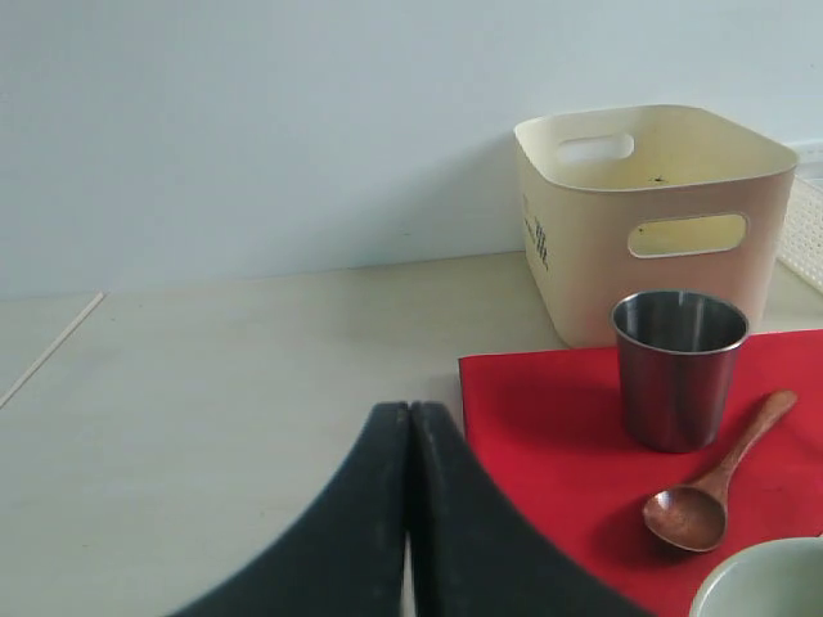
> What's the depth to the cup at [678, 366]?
34.5 centimetres
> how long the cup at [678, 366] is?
9.6 centimetres
